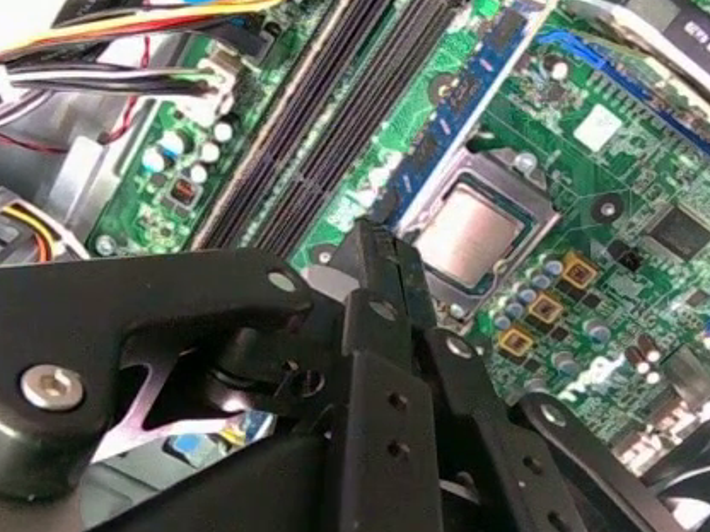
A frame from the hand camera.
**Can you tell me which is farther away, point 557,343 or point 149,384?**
point 557,343

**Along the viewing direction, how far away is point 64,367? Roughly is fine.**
8 centimetres

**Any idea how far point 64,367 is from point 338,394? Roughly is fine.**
4 centimetres

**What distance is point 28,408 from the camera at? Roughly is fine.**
7 centimetres

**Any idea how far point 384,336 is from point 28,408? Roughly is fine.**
6 centimetres

